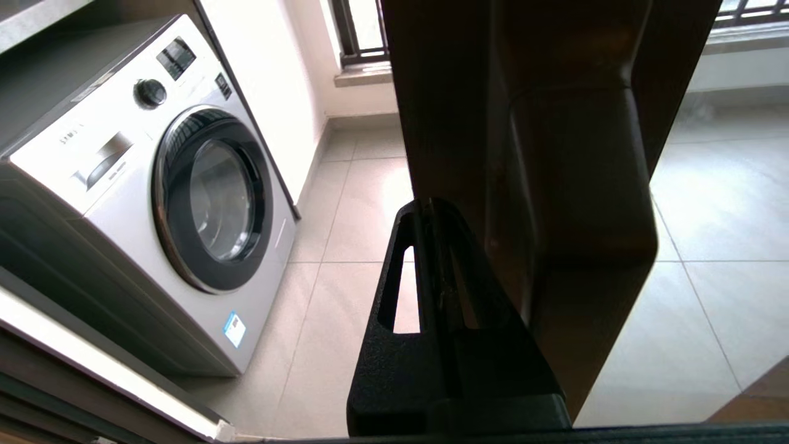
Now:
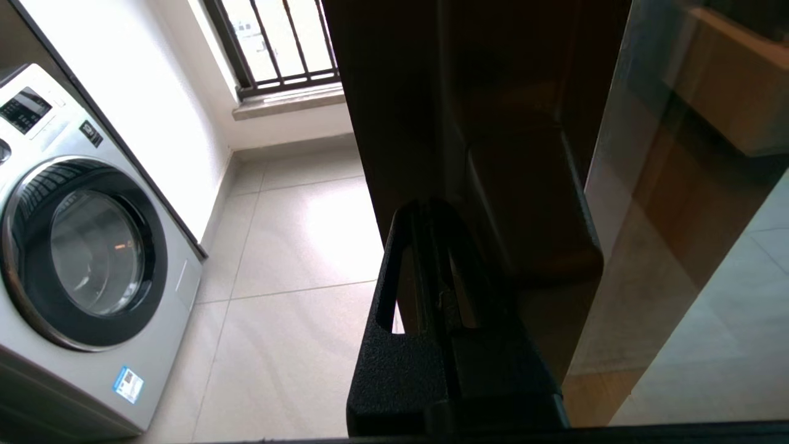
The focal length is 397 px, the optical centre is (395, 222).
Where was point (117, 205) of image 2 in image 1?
[237, 157]
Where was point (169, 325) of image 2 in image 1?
[267, 278]
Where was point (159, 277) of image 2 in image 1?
[266, 231]
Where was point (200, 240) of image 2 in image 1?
[295, 202]
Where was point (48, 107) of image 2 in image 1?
[193, 57]
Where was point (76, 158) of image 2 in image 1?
[210, 108]
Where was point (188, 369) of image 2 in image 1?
[281, 323]
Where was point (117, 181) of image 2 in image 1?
[240, 133]
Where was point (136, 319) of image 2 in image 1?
[246, 269]
